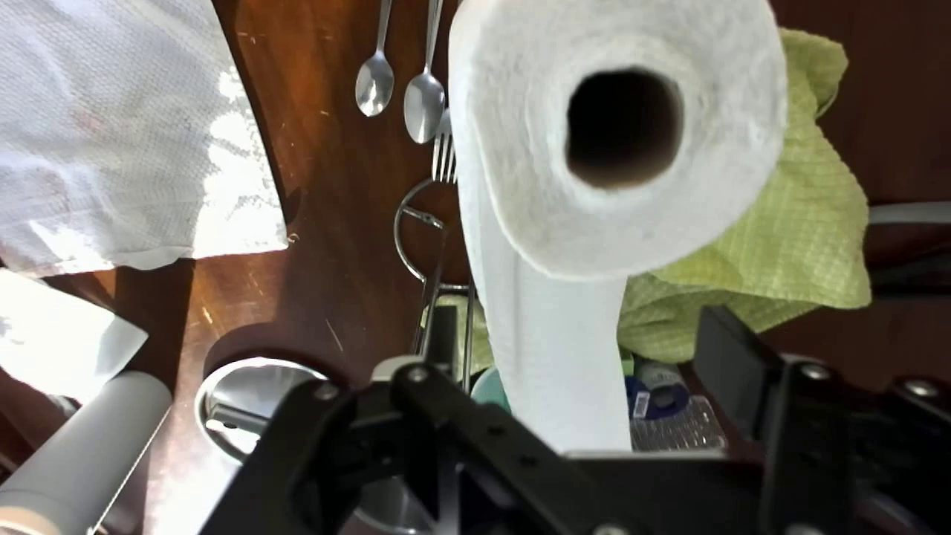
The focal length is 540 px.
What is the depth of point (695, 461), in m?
0.095
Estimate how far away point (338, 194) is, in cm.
50.0
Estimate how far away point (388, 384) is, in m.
0.122
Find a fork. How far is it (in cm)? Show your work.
Pixel: (443, 172)
Endpoints: (444, 108), (444, 182)
Apparent size = 182 - 108 = 74 px
Actual size ~ 6.5 cm
Depth = focal length * actual size / apparent size = 540 * 6.5 / 74 = 47.4 cm
